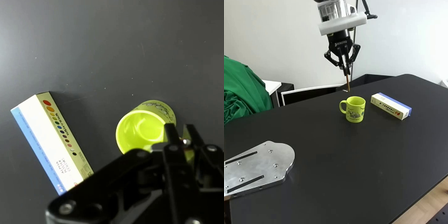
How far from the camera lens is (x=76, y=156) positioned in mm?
479

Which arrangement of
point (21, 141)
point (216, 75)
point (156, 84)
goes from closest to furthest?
point (216, 75), point (156, 84), point (21, 141)

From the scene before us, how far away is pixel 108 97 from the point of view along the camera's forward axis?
1.486 feet

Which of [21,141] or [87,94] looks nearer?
[87,94]

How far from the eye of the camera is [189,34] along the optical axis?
14.74 inches

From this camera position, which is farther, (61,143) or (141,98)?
(61,143)

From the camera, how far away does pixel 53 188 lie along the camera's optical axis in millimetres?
556

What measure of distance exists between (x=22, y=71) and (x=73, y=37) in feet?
0.46

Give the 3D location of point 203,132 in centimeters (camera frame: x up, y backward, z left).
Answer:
(-3.8, -40.5, -16.8)

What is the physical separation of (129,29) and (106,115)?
170 millimetres

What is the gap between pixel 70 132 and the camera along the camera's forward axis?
494mm

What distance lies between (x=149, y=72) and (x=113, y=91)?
0.08 metres

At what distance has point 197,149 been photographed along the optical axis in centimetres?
13.0

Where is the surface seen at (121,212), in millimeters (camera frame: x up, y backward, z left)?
(-46, -105, -5)

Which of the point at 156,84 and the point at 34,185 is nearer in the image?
the point at 156,84

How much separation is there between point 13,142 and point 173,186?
21.26 inches

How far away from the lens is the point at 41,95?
472mm

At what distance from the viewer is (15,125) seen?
1.804 ft

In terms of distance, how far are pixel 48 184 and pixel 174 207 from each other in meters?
0.53

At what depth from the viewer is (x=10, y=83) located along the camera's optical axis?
52.6 centimetres

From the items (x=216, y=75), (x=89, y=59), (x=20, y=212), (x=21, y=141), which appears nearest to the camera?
(x=216, y=75)

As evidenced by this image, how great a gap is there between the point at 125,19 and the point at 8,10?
0.805 feet

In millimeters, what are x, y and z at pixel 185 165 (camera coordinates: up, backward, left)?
(-25, -102, -34)
